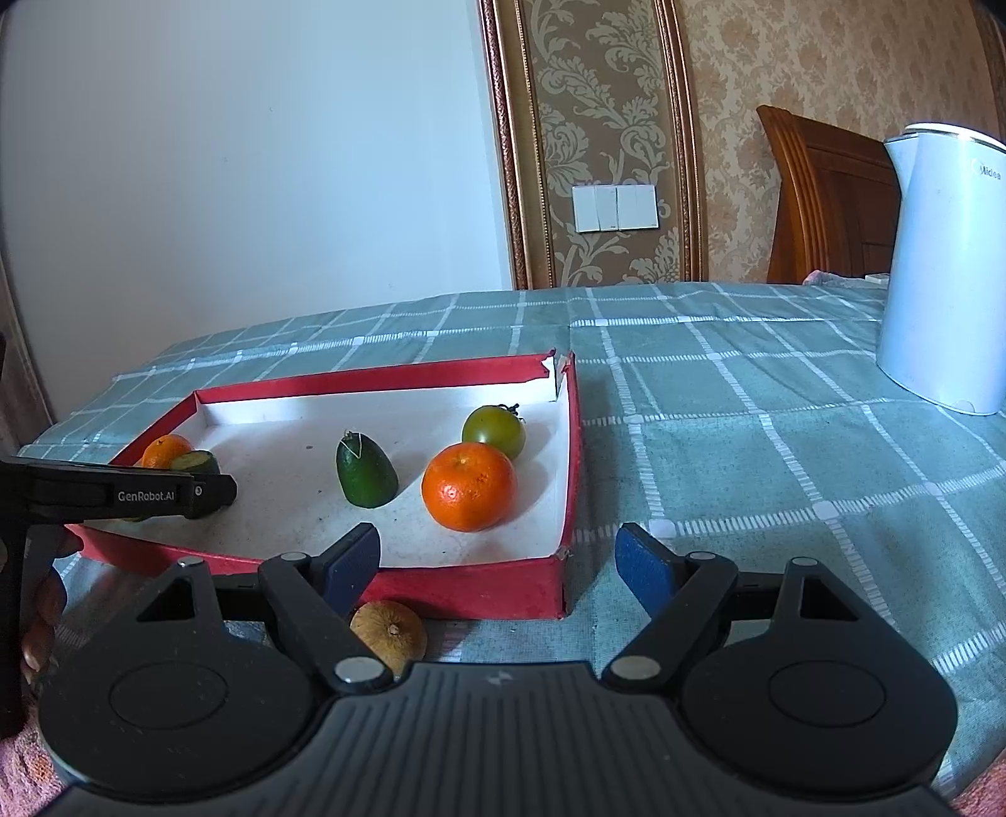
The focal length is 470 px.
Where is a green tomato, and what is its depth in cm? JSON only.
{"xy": [497, 427], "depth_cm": 24.8}
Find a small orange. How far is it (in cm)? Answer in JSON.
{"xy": [469, 483], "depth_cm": 20.7}
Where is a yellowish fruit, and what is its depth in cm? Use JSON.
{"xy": [389, 628], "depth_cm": 14.7}
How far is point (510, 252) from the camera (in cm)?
81.3
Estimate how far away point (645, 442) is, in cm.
27.2
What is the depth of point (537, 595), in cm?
16.1
